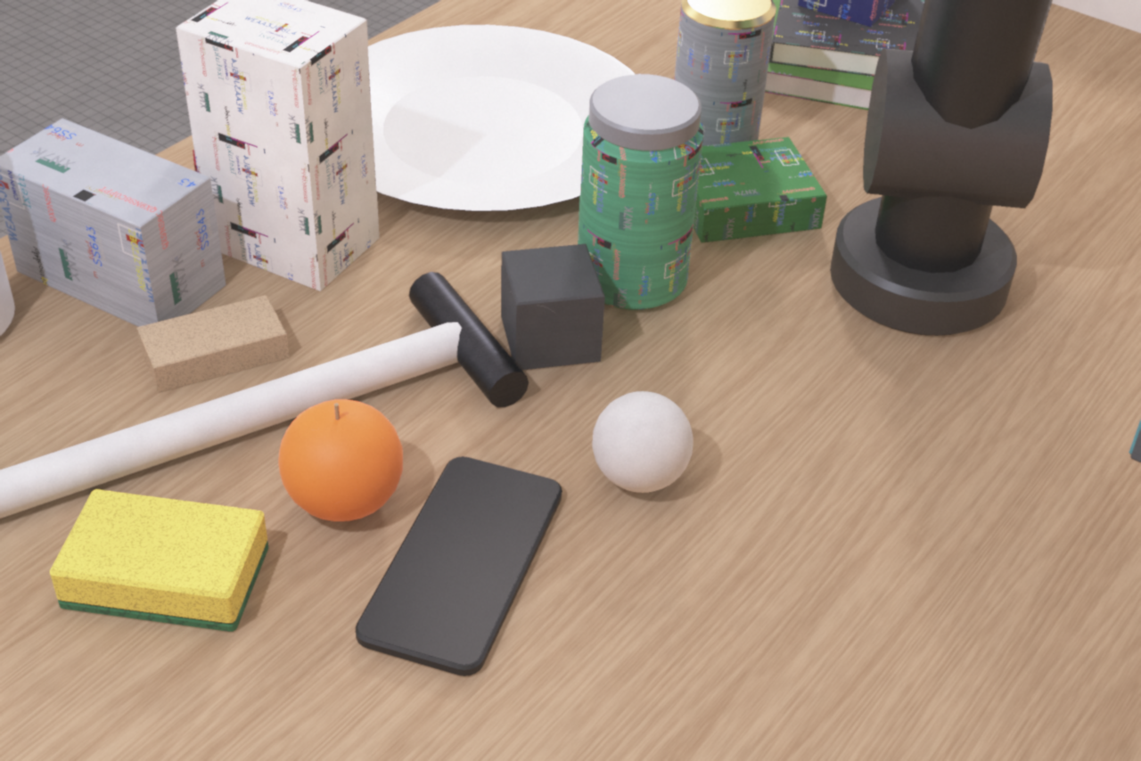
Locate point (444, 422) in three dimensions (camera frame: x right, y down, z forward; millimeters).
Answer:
(-75, 25, 907)

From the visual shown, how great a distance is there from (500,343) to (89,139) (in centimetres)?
29.1

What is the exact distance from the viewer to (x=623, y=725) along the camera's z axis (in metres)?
0.748

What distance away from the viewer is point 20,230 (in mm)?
970

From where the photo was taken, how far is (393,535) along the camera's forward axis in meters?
0.838

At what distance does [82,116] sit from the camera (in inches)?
112.46

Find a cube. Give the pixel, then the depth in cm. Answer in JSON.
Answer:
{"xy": [552, 306], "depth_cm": 91.5}

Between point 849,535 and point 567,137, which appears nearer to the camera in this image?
point 849,535

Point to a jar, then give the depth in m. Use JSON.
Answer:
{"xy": [640, 187], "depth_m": 0.923}

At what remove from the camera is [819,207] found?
1.055 metres

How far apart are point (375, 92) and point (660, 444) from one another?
46.6cm

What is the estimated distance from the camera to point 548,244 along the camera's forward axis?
104.4 cm

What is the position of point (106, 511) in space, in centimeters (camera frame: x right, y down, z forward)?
(-24.5, 6.9, 80.4)

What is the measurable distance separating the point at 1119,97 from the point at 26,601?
0.905m

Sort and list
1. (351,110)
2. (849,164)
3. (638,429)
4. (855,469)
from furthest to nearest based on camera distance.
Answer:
1. (849,164)
2. (351,110)
3. (855,469)
4. (638,429)

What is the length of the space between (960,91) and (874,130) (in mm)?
71

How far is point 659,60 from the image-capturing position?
123.9cm

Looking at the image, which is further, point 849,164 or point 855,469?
point 849,164

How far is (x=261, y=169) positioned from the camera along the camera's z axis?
0.954 m
